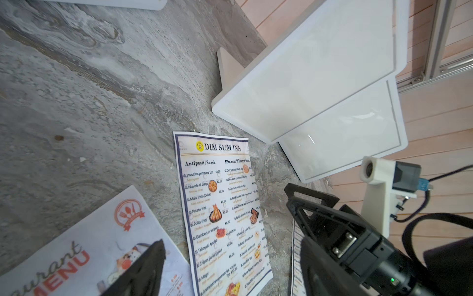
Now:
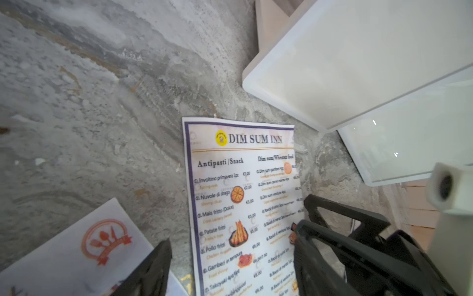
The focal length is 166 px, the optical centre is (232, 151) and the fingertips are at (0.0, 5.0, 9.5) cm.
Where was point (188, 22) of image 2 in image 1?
[173, 67]
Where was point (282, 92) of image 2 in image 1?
[240, 115]
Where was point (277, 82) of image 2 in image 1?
[236, 107]
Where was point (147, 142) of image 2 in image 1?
[151, 148]
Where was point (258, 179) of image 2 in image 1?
[226, 175]
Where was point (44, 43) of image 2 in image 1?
[83, 81]
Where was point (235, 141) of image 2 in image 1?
[209, 148]
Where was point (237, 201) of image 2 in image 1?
[212, 190]
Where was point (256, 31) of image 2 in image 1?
[219, 73]
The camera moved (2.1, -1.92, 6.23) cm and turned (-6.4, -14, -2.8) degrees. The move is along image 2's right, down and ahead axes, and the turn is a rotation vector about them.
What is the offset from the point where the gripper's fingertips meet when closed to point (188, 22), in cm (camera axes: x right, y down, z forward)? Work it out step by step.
In image 1: (173, 67)
Lens distortion: small
Without the rotation = (173, 67) rotated by (6.4, 14, 2.8) degrees = (218, 46)
Parallax in x = 218 - 188 = 30 px
Pixels from centre = 218 - 232 = -14 px
Depth = (focal length * move right - pixels from centre * move ahead) / parallax = (166 * 2.1 - (-14) * 6.23) / 30 = (348.6 - (-87.22)) / 30 = 435.82 / 30 = 14.5 cm
Right of the camera ≈ -3.8 cm
Down from the camera ≈ -10.6 cm
From the fingertips = (right, down, depth) - fingertips = (-3.8, -10.6, 14.5) - (0.0, 5.0, 9.5) = (-3.8, -15.6, 5.0) cm
Would the fingertips close on that exact spot? no
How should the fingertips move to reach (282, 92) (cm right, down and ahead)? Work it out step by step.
In image 1: (240, 115)
Lens distortion: small
Without the rotation = (240, 115) rotated by (6.4, 14, 2.8) degrees = (285, 94)
Parallax in x = 285 - 282 = 3 px, too small to triangulate
Depth by eye ≈ 17.5 cm
Right of the camera ≈ 5.3 cm
Down from the camera ≈ -5.8 cm
From the fingertips = (right, down, depth) - fingertips = (5.3, -5.8, 17.5) - (0.0, 5.0, 9.5) = (5.3, -10.8, 8.0) cm
Would the fingertips close on that exact spot? no
